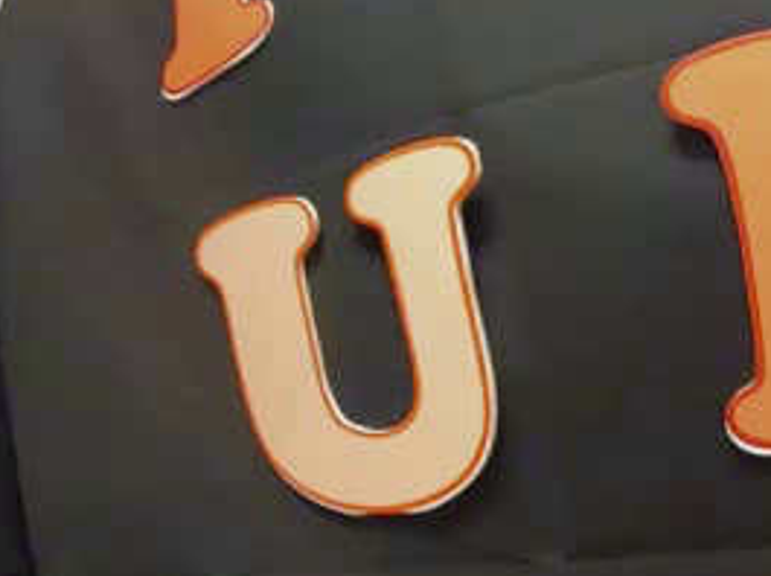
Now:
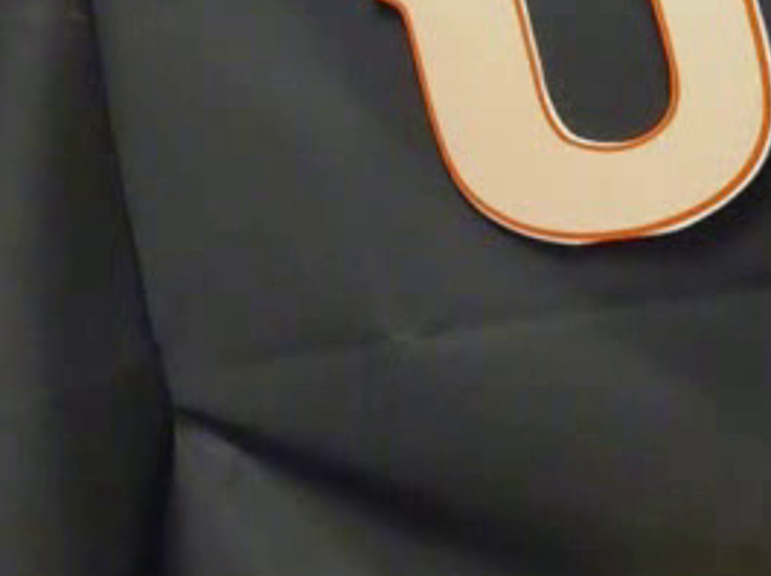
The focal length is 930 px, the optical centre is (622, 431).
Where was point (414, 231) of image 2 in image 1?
[231, 486]
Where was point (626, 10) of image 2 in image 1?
[381, 309]
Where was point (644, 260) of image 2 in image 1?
[406, 531]
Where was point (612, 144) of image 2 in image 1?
[373, 430]
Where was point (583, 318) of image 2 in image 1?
out of view
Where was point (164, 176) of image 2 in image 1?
[42, 410]
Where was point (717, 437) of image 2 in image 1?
out of view
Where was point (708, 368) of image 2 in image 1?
out of view
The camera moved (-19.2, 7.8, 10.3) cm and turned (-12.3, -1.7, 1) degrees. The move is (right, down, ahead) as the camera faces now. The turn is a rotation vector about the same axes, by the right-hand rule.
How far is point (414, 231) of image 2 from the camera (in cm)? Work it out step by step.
In image 1: (231, 486)
Lens distortion: too large to triangulate
Depth ≈ 80.3 cm
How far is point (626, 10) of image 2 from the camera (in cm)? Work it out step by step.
In image 1: (381, 309)
Lens distortion: too large to triangulate
Depth ≈ 64.6 cm
